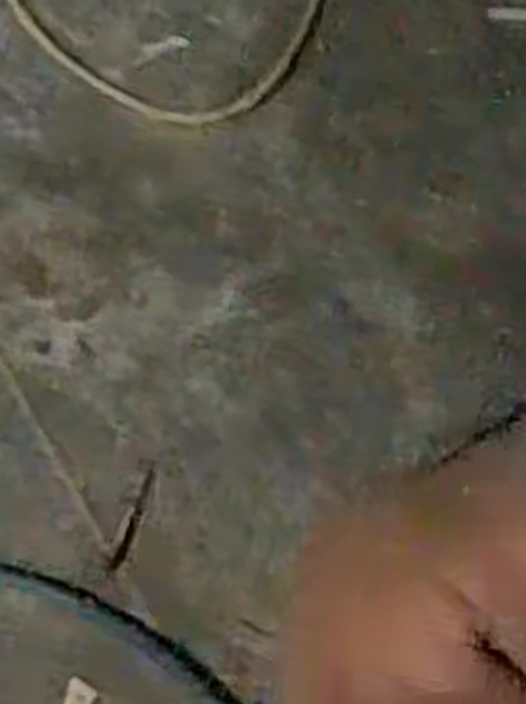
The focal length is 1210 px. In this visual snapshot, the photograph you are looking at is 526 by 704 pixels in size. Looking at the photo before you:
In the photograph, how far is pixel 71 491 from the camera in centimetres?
65.1

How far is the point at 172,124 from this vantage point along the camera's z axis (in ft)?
2.381

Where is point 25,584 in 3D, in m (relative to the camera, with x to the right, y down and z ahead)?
(-0.119, 0.117, 0.639)

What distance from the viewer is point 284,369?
668mm

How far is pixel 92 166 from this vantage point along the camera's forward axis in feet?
2.367

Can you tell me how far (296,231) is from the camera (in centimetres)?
69.7

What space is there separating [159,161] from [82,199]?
0.162 ft

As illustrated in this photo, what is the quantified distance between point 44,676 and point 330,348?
8.71 inches

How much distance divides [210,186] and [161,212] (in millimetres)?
33

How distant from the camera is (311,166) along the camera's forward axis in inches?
27.87

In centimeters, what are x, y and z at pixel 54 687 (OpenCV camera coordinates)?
(-10.1, 16.4, 62.3)

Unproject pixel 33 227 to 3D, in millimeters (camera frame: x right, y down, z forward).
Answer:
(-131, -72, 712)

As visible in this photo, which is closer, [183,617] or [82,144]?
[183,617]

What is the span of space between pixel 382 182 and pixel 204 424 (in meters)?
0.176

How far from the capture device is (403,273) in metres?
0.686

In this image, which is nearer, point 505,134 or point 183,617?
point 183,617

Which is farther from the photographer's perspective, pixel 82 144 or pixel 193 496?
pixel 82 144

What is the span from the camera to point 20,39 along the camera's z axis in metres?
0.744

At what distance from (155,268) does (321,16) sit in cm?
19.0

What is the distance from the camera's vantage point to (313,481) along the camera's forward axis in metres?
0.640

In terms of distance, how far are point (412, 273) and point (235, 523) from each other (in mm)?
172
